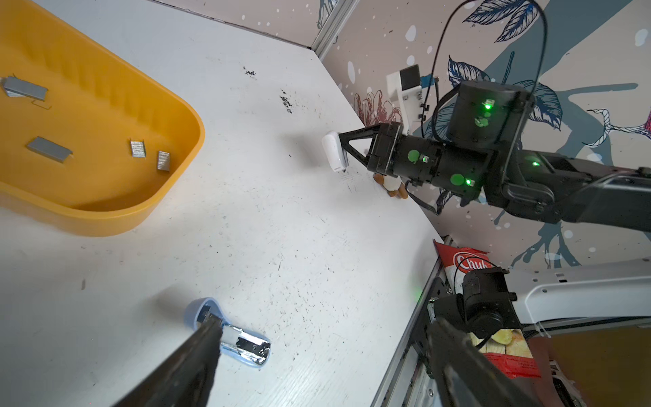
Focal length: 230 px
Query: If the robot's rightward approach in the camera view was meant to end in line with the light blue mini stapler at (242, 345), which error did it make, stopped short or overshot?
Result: overshot
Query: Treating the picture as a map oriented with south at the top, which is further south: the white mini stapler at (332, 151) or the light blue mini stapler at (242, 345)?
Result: the white mini stapler
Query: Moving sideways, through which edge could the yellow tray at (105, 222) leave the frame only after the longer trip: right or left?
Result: right
